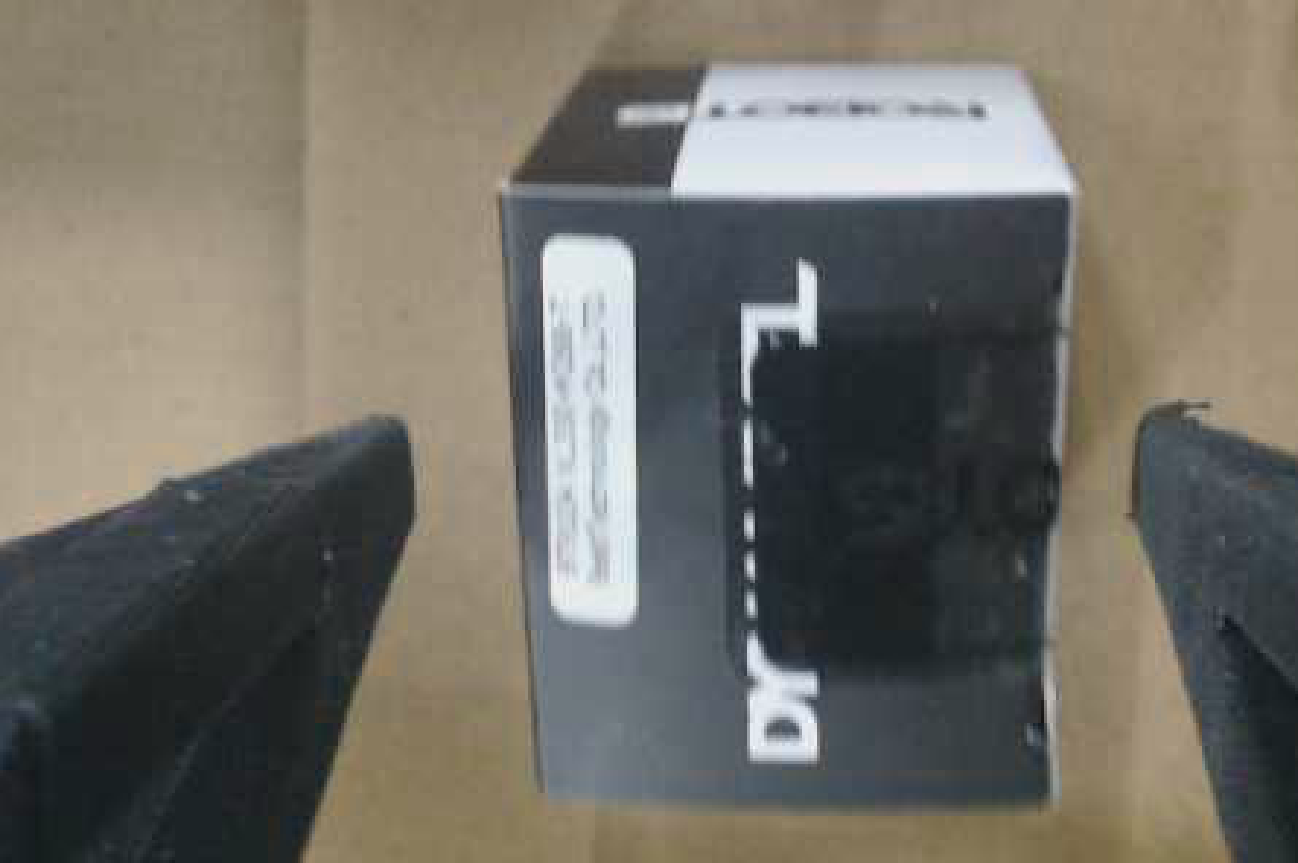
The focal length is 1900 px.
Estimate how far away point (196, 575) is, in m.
0.112
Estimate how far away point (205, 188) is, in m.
0.211
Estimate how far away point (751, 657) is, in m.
0.166
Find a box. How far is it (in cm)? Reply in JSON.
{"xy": [789, 278], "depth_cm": 15.5}
